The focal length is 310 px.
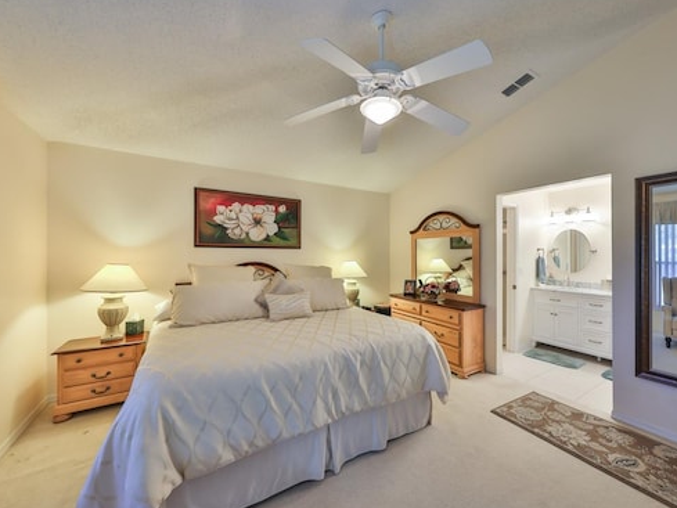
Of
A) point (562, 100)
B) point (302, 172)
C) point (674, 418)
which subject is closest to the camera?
point (674, 418)

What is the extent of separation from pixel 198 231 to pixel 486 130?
349 cm

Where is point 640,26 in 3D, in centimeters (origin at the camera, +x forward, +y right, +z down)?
(229, 234, -176)

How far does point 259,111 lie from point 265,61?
0.61 metres

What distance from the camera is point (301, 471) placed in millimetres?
1869

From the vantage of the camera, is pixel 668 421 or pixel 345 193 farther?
pixel 345 193

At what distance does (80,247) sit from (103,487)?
7.85 feet

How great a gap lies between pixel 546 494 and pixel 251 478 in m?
1.68

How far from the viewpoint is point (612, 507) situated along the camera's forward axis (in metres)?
1.63

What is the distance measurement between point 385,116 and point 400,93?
16cm

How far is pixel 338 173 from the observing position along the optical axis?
4.09 m

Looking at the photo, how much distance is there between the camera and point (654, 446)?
2126 mm

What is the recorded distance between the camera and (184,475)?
148 centimetres

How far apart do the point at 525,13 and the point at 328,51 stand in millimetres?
1509

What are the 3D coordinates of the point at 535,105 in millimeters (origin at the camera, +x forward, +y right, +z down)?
(3057, 2011, -1509)

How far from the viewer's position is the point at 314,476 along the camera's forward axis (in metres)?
1.88

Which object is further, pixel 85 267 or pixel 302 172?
pixel 302 172

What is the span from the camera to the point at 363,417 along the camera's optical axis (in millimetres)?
2149

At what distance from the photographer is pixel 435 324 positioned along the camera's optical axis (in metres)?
3.68

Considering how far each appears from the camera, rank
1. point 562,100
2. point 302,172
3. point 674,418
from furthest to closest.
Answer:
point 302,172 > point 562,100 > point 674,418

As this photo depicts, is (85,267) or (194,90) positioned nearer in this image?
(194,90)

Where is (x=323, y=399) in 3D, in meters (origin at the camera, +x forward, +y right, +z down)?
(1.87, -0.09, 0.88)

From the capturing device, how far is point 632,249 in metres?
2.40
